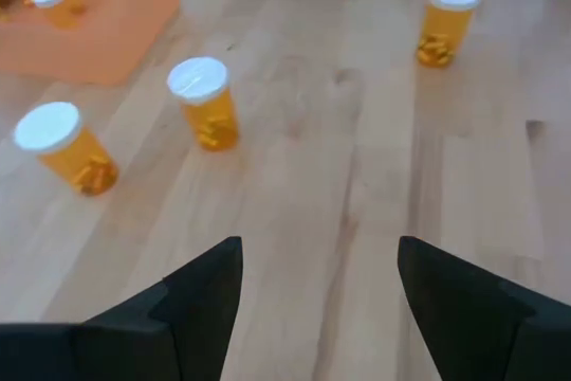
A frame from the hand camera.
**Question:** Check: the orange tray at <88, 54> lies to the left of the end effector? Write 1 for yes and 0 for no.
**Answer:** 1

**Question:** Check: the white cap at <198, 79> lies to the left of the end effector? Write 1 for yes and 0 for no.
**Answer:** 1

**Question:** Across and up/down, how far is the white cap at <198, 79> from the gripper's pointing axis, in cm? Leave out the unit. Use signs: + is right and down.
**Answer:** [-7.9, -4.8]

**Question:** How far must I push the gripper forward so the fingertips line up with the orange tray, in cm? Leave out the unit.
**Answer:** 25.1

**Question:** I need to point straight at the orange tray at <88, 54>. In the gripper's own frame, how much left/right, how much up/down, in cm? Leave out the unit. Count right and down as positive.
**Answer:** [-20.5, -7.0]

